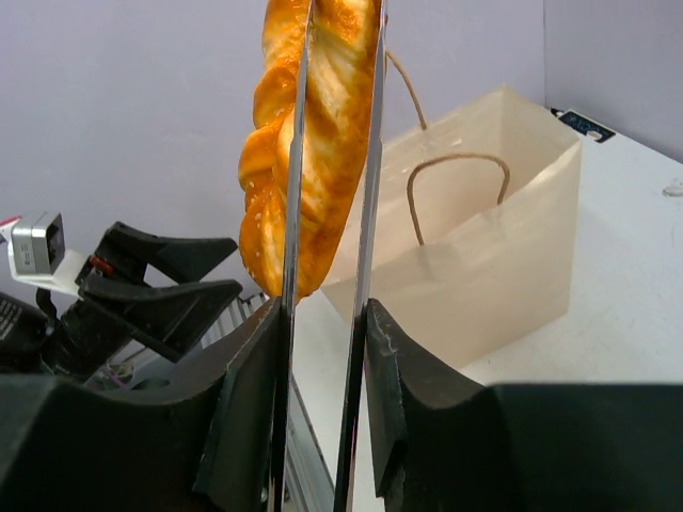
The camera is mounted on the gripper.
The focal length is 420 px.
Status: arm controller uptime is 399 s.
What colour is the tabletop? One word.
White
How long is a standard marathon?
A standard marathon is about 42.2 kilometres long.
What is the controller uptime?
399 s
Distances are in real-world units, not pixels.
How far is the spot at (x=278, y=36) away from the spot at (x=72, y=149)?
49.8 cm
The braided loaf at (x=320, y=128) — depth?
18.2 cm
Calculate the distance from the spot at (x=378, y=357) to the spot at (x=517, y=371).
52.4 cm
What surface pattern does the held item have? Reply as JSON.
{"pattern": "braided"}
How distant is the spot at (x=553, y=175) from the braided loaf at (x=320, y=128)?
25.2 cm
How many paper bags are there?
There is one paper bag.
